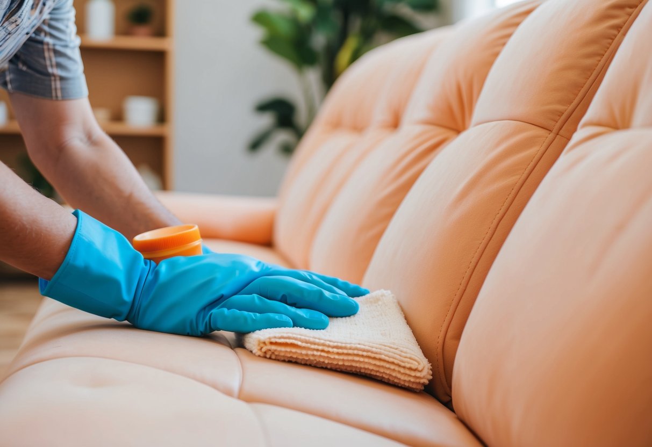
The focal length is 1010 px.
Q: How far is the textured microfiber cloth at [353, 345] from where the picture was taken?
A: around 80.9 cm
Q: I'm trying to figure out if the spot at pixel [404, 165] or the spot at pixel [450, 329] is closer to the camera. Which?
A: the spot at pixel [450, 329]
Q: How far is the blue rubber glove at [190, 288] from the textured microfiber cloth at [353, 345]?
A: around 15.2 cm
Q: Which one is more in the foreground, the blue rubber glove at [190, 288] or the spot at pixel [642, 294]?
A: the spot at pixel [642, 294]
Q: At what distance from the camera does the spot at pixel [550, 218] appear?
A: around 75.3 cm
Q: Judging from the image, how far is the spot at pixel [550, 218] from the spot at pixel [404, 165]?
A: around 37.4 cm
